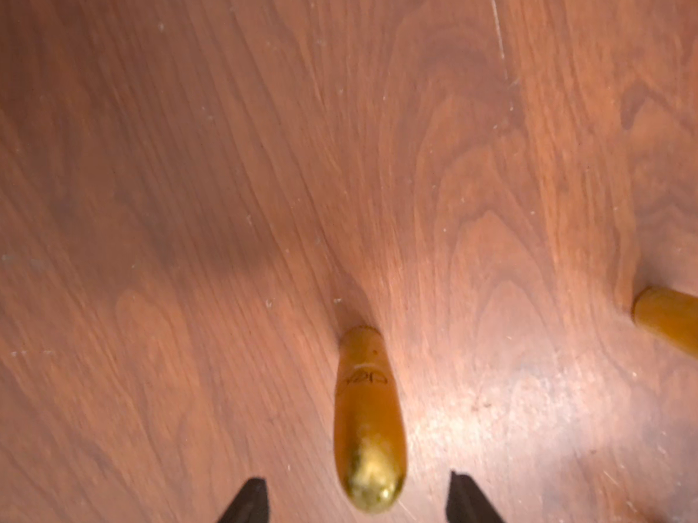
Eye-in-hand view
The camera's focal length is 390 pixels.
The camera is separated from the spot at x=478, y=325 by 6.1 inches.
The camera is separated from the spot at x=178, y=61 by 5.5 inches.
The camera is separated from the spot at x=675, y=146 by 5.6 inches.
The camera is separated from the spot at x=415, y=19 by 5.4 inches.
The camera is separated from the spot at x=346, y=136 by 5.6 inches.
